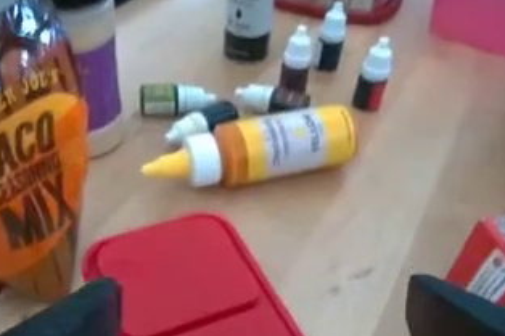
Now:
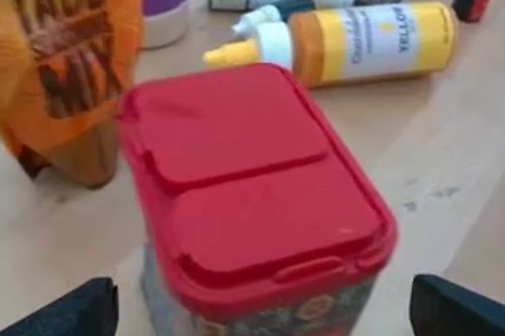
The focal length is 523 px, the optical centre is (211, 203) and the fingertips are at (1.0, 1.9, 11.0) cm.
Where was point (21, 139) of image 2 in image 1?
out of view
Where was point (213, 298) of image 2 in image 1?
out of view
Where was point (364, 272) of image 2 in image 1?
out of view
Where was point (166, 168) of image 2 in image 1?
[133, 323]
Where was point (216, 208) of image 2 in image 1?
out of view
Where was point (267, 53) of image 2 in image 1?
[198, 162]
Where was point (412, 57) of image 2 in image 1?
[323, 155]
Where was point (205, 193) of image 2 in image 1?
out of view
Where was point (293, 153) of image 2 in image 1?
[231, 301]
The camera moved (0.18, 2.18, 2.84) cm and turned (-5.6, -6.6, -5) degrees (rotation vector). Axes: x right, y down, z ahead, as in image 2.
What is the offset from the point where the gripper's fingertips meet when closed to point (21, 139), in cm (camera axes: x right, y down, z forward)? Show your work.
In image 1: out of view, so can't triangulate
Depth by eye ≈ 18.9 cm
Right of the camera = (x - centre x) × depth / focal length = (21 - 211) × 18.9 / 523 = -6.9 cm
Down from the camera = (y - centre y) × depth / focal length = (139 - 203) × 18.9 / 523 = -2.3 cm
Offset = (right, down, depth) - fingertips = (-6.9, -2.3, 18.9) - (1.0, 1.9, 11.0) = (-7.9, -4.2, 7.9) cm
Is that point where the fingertips would close? no
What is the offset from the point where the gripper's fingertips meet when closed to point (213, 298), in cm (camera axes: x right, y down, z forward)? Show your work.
In image 1: out of view, so can't triangulate
Depth by eye ≈ 8.7 cm
Right of the camera = (x - centre x) × depth / focal length = (213 - 211) × 8.7 / 523 = 0.0 cm
Down from the camera = (y - centre y) × depth / focal length = (298 - 203) × 8.7 / 523 = 1.6 cm
Offset = (right, down, depth) - fingertips = (0.0, 1.6, 8.7) - (1.0, 1.9, 11.0) = (-1.0, -0.3, -2.3) cm
Is that point where the fingertips would close? maybe
